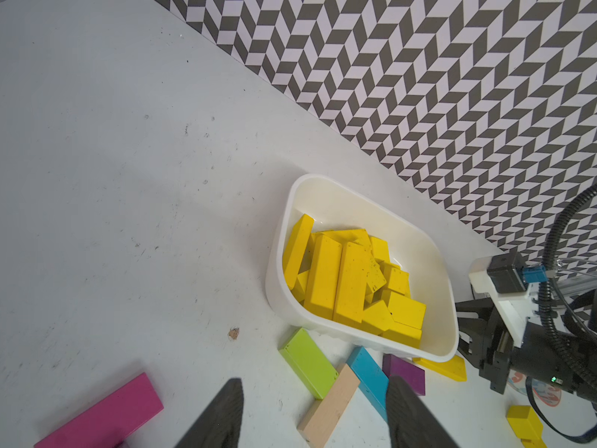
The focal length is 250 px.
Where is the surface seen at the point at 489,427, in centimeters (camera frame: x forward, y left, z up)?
(34.5, -27.8, -27.8)

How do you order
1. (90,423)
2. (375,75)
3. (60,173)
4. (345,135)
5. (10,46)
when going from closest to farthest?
(90,423), (60,173), (10,46), (375,75), (345,135)

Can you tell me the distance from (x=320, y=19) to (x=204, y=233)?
334 mm

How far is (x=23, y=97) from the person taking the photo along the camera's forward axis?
9.60 inches

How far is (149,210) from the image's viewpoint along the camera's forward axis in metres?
0.251

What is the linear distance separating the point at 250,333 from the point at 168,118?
0.836ft

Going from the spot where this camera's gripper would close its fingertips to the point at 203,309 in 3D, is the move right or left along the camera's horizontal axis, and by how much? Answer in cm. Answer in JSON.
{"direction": "left", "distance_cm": 9.0}

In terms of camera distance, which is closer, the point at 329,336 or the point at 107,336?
the point at 107,336

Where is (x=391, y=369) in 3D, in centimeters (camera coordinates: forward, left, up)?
(29.3, -11.2, -16.5)

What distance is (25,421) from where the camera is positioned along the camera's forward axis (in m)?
0.155

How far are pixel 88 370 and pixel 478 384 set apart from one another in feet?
1.624

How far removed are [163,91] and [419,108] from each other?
396 millimetres

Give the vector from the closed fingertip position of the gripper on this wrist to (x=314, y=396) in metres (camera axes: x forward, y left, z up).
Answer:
(0.156, -0.015, -0.110)

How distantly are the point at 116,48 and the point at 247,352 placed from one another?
0.370 metres

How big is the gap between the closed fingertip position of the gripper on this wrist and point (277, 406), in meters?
0.174

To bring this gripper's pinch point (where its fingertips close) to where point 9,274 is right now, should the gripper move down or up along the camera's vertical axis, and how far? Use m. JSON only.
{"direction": "up", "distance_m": 0.021}

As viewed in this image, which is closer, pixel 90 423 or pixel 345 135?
pixel 90 423

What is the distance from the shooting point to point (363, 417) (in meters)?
0.262

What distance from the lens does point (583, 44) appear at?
34.3 centimetres

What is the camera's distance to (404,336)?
293mm

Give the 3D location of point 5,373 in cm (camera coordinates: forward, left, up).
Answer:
(16.0, 19.1, -9.1)

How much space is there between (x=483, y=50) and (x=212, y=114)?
392mm

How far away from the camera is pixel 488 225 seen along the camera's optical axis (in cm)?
59.0

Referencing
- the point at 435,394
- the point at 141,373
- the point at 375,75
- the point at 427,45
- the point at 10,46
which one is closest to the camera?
the point at 141,373

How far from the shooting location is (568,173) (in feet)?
1.540

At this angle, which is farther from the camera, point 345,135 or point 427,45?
point 345,135

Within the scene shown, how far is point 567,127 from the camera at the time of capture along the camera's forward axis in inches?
16.36
